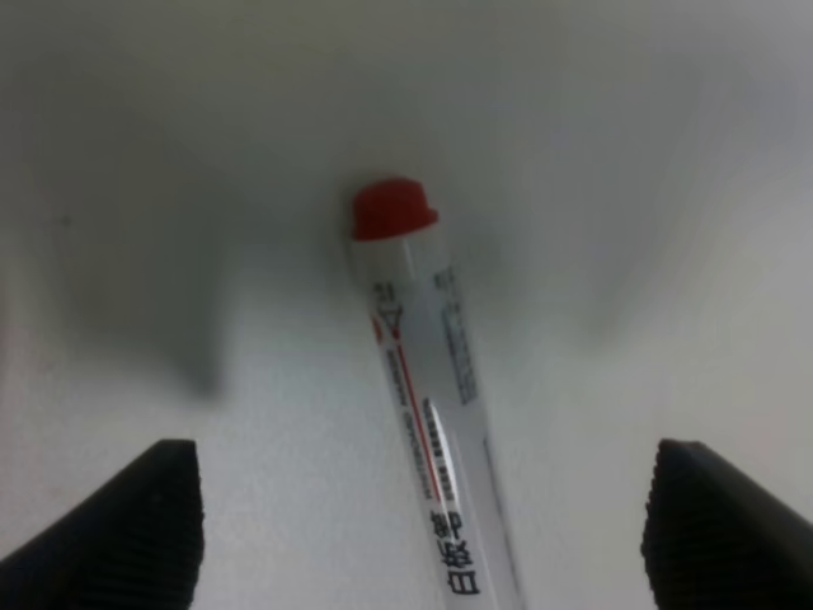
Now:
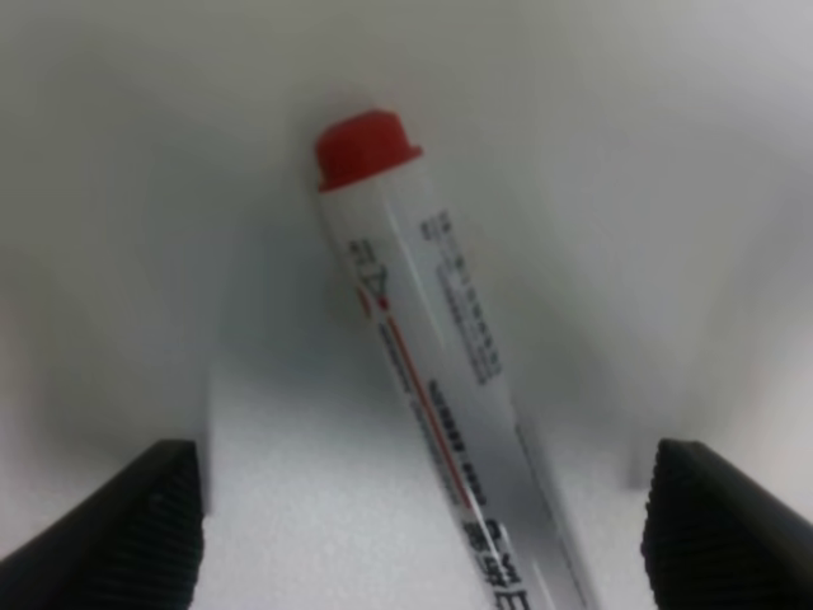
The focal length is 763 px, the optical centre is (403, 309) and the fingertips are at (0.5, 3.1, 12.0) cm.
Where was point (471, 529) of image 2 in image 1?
[438, 519]
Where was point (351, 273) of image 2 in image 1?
[370, 306]
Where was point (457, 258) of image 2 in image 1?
[456, 304]
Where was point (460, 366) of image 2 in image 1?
[450, 390]
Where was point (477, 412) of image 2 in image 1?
[456, 426]
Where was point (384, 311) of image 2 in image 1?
[395, 340]
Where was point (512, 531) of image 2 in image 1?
[470, 524]
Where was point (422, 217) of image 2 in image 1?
[435, 271]
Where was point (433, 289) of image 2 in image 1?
[437, 327]
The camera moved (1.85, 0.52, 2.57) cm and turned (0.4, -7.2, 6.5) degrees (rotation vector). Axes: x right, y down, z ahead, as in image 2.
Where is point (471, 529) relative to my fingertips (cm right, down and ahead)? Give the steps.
Same point in image 1: (438, 519)
Lens distortion: small
Without the rotation = (438, 519) rotated by (-0.4, 7.2, -6.5) degrees = (560, 517)
Shift in x = 560 - 471 = 89 px
Pixels from centre = 560 - 403 = 157 px
Depth = (focal length * move right - pixels from centre * move ahead) / shift = (763 * 1.85 - 157 * 2.57) / 89 = (1411.55 - 403.49) / 89 = 1008.06 / 89 = 11.3 cm
Right of the camera = (x - centre x) * depth / focal length = (471 - 403) * 11.3 / 763 = 1.0 cm
Down from the camera = (y - centre y) * depth / focal length = (529 - 309) * 11.3 / 763 = 3.3 cm
From the fingertips = (right, down, depth) - fingertips = (1.0, 3.3, 11.3) - (0.5, 3.1, 12.0) = (0.5, 0.2, -0.7) cm
If I closed now, would that point be between the fingertips? yes
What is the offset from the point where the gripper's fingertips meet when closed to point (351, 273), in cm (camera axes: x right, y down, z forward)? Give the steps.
Same point in image 1: (370, 306)
Lens distortion: small
Without the rotation = (370, 306) rotated by (-0.4, 7.2, -6.5) degrees = (466, 310)
Shift in x = 466 - 351 = 115 px
Pixels from centre = 466 - 403 = 63 px
Depth = (focal length * move right - pixels from centre * move ahead) / shift = (763 * 1.85 - 63 * 2.57) / 115 = (1411.55 - 161.91) / 115 = 1249.64 / 115 = 10.9 cm
Right of the camera = (x - centre x) * depth / focal length = (351 - 403) * 10.9 / 763 = -0.7 cm
Down from the camera = (y - centre y) * depth / focal length = (273 - 309) * 10.9 / 763 = -0.5 cm
From the fingertips = (right, down, depth) - fingertips = (-0.7, -0.5, 10.9) - (0.5, 3.1, 12.0) = (-1.2, -3.6, -1.1) cm
If I closed now, would that point be between the fingertips? no
